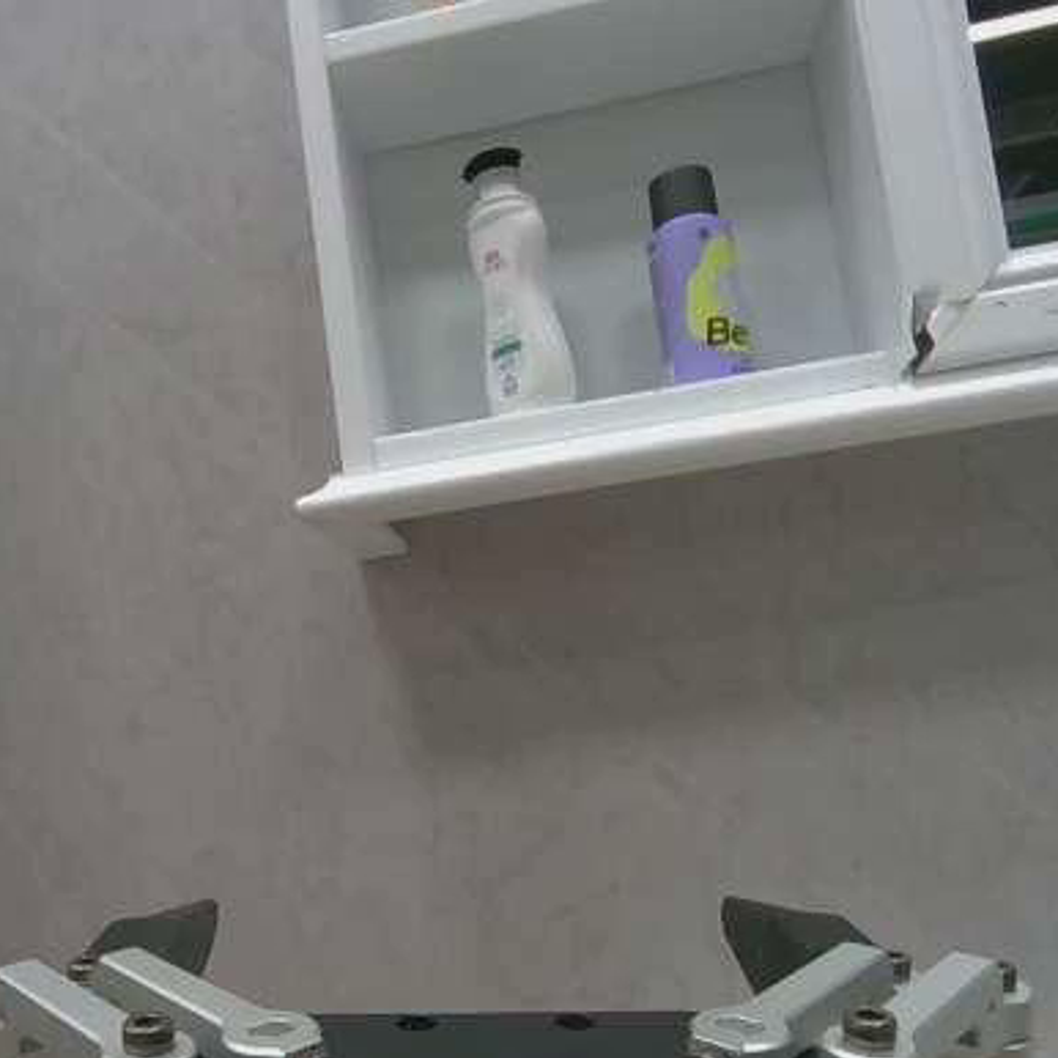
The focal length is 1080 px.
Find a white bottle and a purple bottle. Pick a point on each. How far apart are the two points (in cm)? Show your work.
White bottle: pixel (530, 368), depth: about 53.9 cm
Purple bottle: pixel (694, 261), depth: about 53.2 cm
Gap in the image plane: about 9.6 cm
Depth gap = 53.9 - 53.2 = 0.7 cm
Total distance = sqrt(gap in the image plane^2 + depth gap^2) = sqrt(9.6^2 + 0.7^2) = 9.6 cm
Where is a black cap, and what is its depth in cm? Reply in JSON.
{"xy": [681, 190], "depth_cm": 53.6}
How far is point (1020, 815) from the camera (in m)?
0.565
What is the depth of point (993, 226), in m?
0.476
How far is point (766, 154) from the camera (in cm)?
59.6
